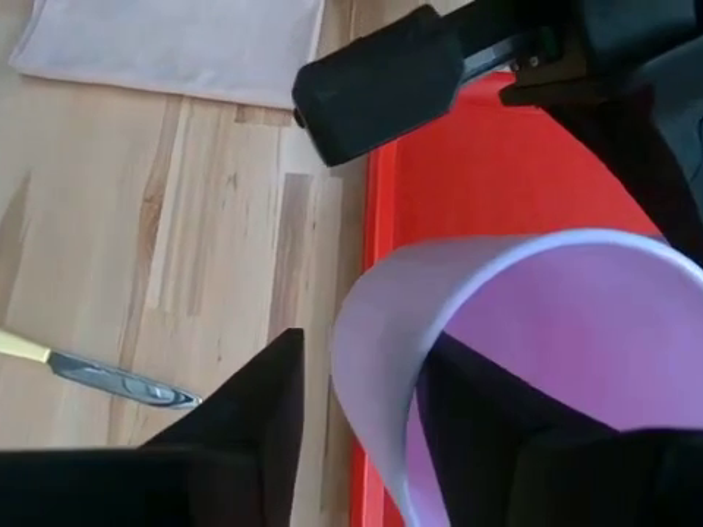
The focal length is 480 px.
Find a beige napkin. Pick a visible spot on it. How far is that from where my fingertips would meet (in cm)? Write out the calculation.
Where the fingertips would meet: at (356, 346), depth: about 10.9 cm
Beige napkin: at (223, 50), depth: about 38.5 cm
Forward = object depth - fingertip depth = 38.5 - 10.9 = 27.6 cm
Right of the fingertips: about -8.1 cm
Down from the fingertips: about -19.3 cm
Distance = sqrt(forward^2 + right^2 + down^2) = sqrt(27.6^2 + (-8.1)^2 + (-19.3)^2) = 34.6 cm
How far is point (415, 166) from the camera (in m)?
0.360
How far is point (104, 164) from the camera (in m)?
0.357
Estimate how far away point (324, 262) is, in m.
0.339
